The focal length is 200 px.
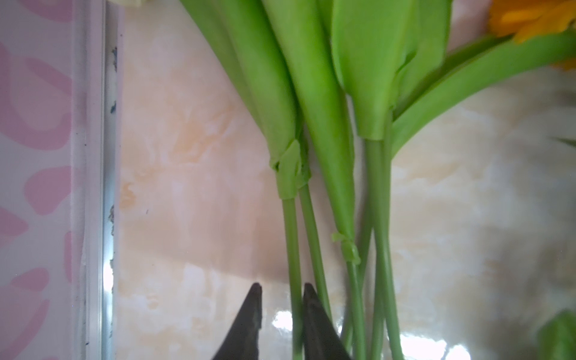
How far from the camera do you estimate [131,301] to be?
4.62 inches

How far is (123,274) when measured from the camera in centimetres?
11.6

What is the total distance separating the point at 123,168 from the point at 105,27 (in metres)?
0.090

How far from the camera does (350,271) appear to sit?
0.086 m

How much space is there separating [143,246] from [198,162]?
0.183 feet

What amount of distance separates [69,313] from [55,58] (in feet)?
0.640

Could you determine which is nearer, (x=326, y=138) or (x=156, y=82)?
(x=326, y=138)

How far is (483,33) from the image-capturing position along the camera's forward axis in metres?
0.081

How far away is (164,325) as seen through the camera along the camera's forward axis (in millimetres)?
116

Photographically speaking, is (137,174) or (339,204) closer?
(339,204)

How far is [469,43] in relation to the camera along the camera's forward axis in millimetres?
78

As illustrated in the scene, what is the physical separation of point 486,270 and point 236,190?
0.121 m

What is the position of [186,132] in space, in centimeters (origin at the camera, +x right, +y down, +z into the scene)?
(-4.8, -2.3, 10.3)

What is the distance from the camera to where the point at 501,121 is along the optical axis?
84 mm

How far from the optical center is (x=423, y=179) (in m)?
0.090

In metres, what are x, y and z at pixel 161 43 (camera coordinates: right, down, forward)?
(-0.059, -0.063, 0.100)

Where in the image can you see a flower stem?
[292, 249]
